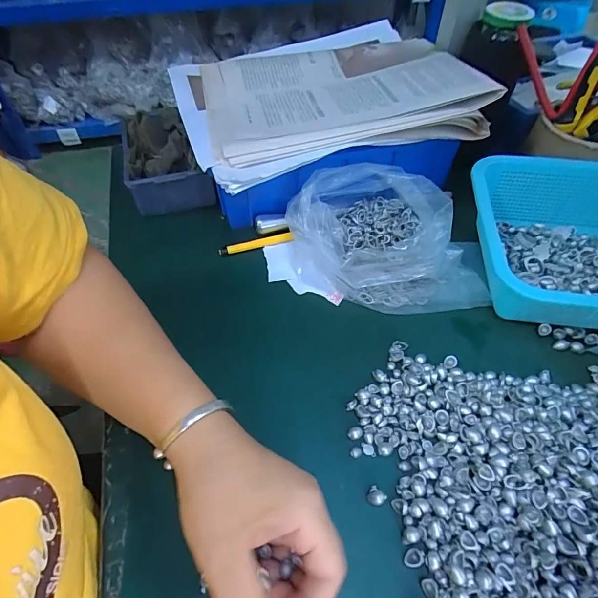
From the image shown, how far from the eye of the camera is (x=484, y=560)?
0.26 meters

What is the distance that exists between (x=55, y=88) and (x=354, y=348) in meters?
2.53

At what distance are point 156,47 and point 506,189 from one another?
254.2 centimetres

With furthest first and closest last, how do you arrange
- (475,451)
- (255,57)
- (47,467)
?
(255,57)
(475,451)
(47,467)

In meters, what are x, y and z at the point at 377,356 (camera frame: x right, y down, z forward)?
(0.071, 0.052, 0.349)

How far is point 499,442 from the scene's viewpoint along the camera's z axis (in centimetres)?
29.1

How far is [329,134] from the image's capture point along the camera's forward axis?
364mm

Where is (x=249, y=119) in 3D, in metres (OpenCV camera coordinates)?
(-0.050, -0.184, 0.399)

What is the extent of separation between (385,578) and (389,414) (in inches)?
4.27

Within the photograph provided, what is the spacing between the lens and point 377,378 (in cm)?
33.3

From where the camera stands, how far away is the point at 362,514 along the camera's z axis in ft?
0.90

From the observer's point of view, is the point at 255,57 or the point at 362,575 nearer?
the point at 362,575

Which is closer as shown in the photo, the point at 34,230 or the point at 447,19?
the point at 34,230

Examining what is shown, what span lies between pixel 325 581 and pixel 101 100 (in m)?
2.53

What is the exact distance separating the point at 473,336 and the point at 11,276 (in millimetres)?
358

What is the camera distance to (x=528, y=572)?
247 millimetres

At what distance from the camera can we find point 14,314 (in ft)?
0.74

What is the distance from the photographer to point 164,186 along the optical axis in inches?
17.04

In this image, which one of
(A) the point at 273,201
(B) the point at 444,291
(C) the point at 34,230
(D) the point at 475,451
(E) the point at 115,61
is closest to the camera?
(C) the point at 34,230

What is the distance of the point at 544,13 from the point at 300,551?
6.356 ft

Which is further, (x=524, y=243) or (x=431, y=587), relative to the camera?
(x=524, y=243)

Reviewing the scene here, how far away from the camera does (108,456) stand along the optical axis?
29.7cm

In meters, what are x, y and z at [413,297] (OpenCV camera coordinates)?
(0.113, -0.002, 0.384)
